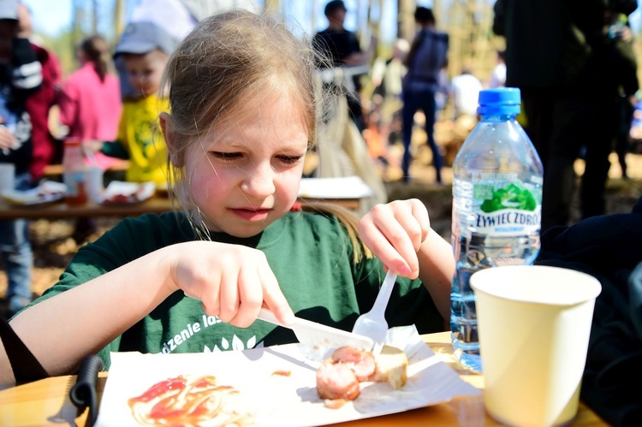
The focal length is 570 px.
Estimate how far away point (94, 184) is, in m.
2.852
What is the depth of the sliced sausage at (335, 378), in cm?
73.1
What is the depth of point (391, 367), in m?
0.776
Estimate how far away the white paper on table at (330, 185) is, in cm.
264.1
